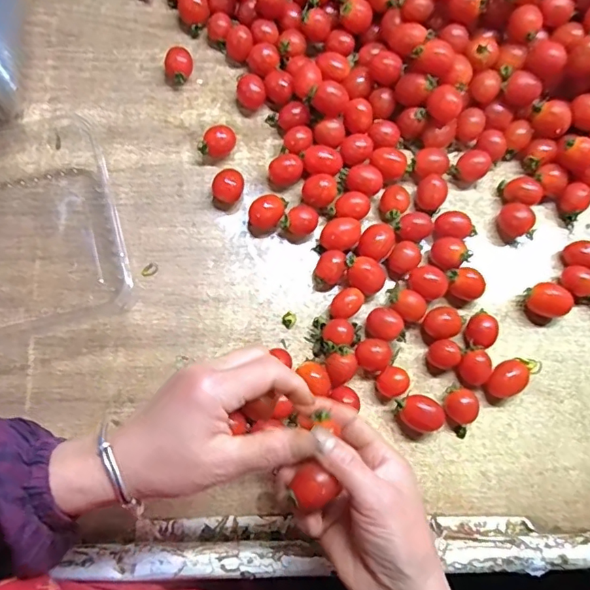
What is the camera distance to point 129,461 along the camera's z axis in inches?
10.72

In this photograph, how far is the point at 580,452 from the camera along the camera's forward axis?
43.7 cm

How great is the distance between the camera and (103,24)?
499 mm

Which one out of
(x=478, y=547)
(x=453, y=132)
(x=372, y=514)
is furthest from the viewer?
(x=453, y=132)

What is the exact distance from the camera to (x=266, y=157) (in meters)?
0.481

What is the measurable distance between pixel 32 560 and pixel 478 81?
51.3 cm

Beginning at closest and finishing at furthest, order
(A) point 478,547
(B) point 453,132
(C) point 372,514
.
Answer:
1. (C) point 372,514
2. (A) point 478,547
3. (B) point 453,132

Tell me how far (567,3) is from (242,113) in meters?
0.297

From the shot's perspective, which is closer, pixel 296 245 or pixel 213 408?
pixel 213 408

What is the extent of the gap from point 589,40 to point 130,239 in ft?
1.416

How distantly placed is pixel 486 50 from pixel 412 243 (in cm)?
18.0

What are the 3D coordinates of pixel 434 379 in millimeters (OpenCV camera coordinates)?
(118, 74, 440)

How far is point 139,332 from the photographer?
41.7 cm

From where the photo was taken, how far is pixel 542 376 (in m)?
0.454

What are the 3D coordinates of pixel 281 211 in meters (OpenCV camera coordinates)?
(-0.013, -0.072, 0.447)

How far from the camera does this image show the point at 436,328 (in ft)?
1.417

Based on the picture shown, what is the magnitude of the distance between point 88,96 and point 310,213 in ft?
0.792

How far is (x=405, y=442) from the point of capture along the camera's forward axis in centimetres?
42.1

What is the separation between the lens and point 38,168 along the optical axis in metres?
0.445

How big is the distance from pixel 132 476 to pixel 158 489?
16mm

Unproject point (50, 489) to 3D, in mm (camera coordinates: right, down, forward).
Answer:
(-137, 110, 262)

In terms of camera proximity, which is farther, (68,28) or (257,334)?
(68,28)

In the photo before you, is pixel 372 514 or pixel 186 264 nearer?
pixel 372 514
